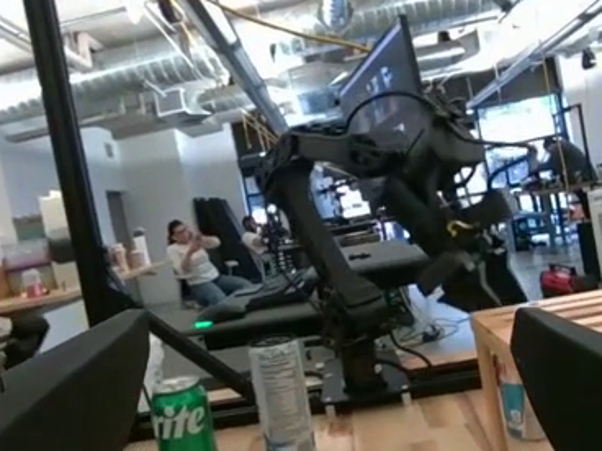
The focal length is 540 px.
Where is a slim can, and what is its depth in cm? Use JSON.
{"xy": [275, 353], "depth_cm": 56.8}
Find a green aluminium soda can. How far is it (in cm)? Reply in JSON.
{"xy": [184, 428], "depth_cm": 58.5}
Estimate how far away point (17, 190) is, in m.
5.065
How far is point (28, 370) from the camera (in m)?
0.077
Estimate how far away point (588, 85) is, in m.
5.007
